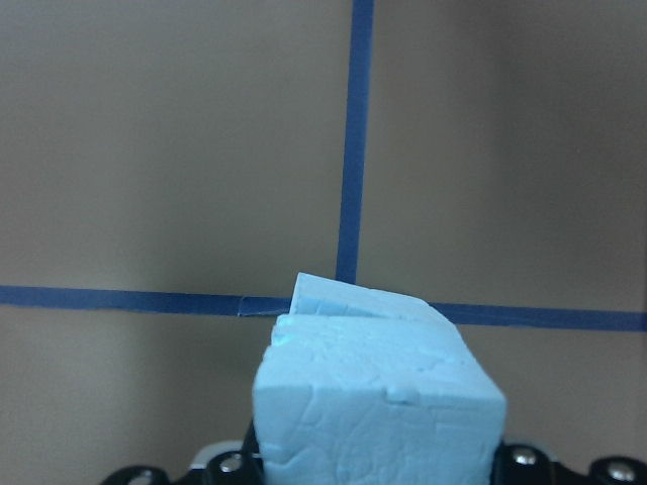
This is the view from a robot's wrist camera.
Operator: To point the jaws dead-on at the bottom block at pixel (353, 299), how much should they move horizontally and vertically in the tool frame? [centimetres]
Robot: Left 0.1 cm / up 2.8 cm
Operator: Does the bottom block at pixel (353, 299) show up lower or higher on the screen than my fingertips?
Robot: Higher
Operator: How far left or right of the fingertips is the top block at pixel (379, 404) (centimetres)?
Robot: Right 0.2 cm
